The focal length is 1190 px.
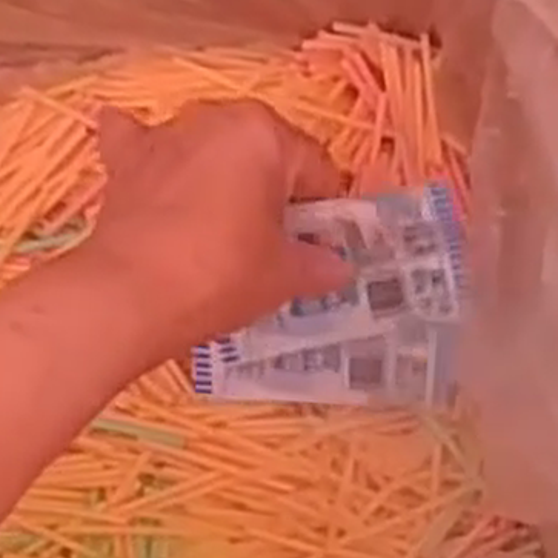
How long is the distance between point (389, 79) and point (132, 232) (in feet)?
0.677

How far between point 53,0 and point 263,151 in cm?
10.1

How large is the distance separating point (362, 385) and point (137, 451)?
3.87 inches

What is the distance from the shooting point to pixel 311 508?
0.479 meters

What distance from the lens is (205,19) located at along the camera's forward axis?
47.1cm

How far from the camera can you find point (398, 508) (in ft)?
1.602

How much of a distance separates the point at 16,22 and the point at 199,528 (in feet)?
0.679

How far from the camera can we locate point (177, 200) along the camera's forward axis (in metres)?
0.385

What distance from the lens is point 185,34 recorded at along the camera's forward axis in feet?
1.579

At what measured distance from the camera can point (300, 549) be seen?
0.477m

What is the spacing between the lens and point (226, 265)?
1.237 ft

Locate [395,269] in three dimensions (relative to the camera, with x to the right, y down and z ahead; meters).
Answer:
(0.046, -0.003, 0.464)

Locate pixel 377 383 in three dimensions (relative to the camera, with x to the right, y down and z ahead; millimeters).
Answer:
(41, 43, 489)

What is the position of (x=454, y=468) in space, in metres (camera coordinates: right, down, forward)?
(0.074, 0.080, 0.495)

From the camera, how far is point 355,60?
54.0 centimetres

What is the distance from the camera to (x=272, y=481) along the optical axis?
496 millimetres

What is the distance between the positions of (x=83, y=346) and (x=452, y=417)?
208mm
